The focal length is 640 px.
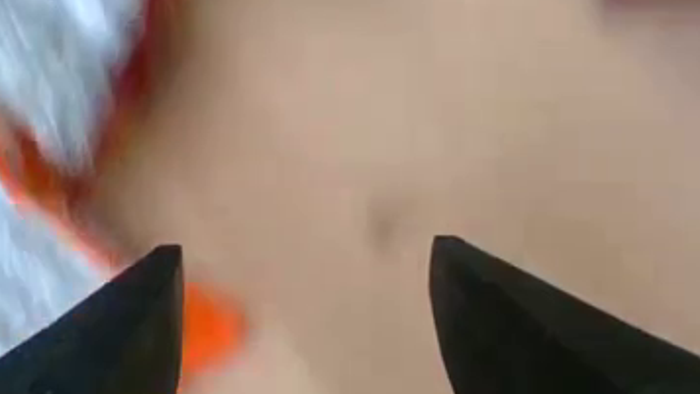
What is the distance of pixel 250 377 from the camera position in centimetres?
22.8

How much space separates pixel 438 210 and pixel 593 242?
0.043 metres

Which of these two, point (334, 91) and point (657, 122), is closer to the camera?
point (657, 122)

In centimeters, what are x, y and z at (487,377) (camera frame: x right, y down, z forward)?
(1.8, 2.4, 9.0)

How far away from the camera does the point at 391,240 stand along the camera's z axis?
208 millimetres

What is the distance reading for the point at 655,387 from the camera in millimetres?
68

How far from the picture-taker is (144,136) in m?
0.240

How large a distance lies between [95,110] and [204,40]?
0.158 ft

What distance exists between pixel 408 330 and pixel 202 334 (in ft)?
0.234

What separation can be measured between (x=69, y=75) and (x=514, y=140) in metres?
0.148

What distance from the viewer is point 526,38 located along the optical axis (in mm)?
192

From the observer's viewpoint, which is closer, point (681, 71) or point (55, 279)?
point (681, 71)

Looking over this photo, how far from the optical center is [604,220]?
188mm

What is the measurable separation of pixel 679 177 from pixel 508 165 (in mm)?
42

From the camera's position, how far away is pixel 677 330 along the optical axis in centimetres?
18.4

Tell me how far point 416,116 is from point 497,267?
0.361 feet

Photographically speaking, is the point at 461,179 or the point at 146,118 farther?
the point at 146,118

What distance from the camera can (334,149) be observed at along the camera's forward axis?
21.3 cm

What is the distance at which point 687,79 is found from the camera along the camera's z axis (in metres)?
0.180

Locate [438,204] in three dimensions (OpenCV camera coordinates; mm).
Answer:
(26, 2, 203)

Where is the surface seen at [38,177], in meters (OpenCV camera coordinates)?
(-0.115, -0.007, 0.220)
